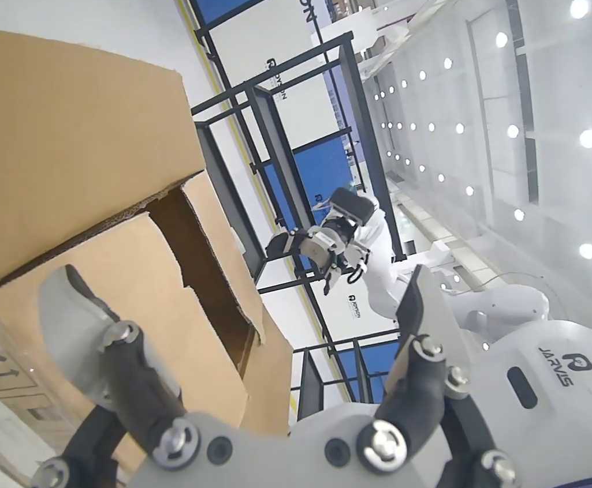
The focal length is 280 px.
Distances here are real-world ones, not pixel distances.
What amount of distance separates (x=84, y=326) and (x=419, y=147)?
6.93 m

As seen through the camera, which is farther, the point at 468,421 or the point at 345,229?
the point at 345,229

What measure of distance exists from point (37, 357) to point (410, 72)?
6.97 m

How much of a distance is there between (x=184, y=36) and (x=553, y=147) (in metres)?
4.59

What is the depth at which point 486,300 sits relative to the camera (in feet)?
1.96

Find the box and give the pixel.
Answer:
[100,236]

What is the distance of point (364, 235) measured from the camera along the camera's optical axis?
0.56 meters

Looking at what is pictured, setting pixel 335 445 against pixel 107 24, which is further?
pixel 107 24

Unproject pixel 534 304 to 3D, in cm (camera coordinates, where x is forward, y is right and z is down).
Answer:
(54.1, 46.9, 11.9)

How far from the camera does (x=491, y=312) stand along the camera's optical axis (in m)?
0.58

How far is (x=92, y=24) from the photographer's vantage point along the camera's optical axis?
4.363ft

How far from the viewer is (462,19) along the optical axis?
13.945 ft

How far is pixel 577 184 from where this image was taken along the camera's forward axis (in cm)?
351.6

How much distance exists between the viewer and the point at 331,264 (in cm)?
47.8

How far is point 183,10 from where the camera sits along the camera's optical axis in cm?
244.8

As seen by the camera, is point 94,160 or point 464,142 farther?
point 464,142

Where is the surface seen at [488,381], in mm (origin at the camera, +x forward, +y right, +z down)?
(432, 308, 218)

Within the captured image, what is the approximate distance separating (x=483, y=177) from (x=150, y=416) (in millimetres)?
5942
